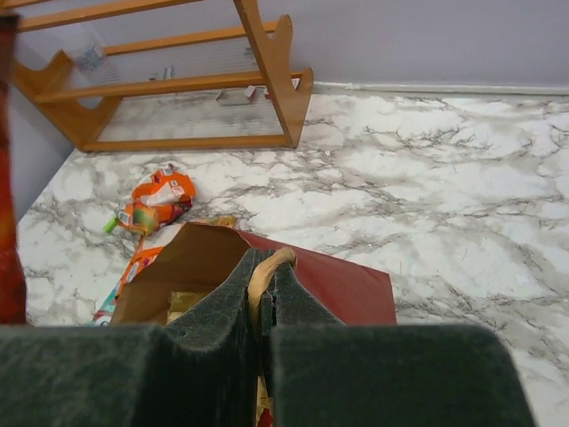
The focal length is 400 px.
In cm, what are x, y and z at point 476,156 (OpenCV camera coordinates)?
(28.7, -8.5, 58.6)

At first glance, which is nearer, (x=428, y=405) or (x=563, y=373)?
(x=428, y=405)

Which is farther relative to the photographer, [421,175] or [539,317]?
[421,175]

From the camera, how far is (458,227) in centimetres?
53.2

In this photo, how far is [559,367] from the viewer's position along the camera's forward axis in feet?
1.360

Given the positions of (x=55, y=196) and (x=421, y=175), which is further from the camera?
(x=55, y=196)

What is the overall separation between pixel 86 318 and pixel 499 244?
2.001ft

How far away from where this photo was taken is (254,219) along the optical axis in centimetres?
63.2

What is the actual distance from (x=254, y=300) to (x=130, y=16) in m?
0.865

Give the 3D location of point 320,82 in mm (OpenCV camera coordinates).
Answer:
(72, -260, 778)

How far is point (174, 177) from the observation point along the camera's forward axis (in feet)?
2.234

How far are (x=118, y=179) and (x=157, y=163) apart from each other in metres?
0.086

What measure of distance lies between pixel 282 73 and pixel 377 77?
0.707 feet

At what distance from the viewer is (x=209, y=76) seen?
0.608 meters

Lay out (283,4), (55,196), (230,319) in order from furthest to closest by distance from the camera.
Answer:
(55,196) → (283,4) → (230,319)

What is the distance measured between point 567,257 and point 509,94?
297 millimetres

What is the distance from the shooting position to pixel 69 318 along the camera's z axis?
621mm

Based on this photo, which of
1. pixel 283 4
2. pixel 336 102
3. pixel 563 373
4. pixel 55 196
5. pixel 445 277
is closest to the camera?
pixel 563 373

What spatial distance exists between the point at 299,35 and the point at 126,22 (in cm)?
37.3

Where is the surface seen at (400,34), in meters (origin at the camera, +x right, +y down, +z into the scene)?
(0.192, -0.296, 0.644)

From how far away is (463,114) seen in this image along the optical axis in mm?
637

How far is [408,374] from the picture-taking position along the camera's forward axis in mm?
32

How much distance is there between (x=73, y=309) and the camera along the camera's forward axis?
2.062 ft
